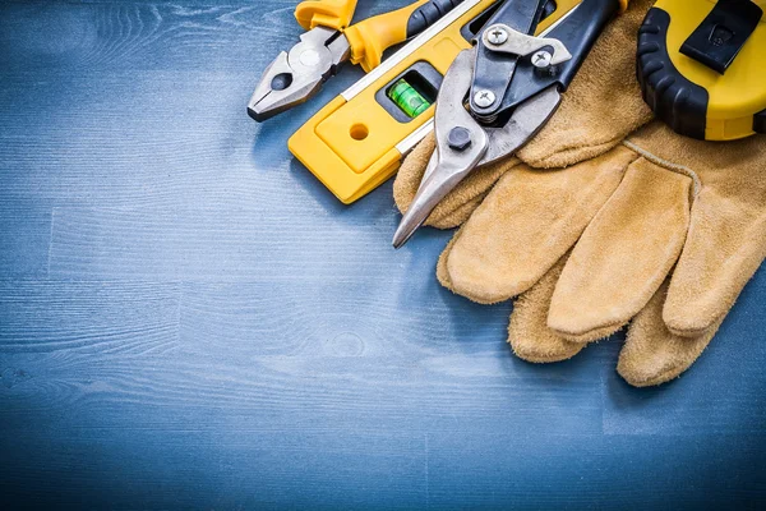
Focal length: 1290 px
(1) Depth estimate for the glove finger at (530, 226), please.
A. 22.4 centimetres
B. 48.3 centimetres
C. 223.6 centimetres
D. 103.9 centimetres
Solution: B
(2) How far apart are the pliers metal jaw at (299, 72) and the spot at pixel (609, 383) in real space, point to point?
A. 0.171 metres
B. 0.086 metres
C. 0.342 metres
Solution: A
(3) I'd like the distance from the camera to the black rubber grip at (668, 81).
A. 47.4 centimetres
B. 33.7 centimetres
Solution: A
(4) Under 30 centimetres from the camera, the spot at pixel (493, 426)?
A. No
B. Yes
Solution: A
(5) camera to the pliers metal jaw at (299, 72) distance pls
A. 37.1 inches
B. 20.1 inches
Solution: B
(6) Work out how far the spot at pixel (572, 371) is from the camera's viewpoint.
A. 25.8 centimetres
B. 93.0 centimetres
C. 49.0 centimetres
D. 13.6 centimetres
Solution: C
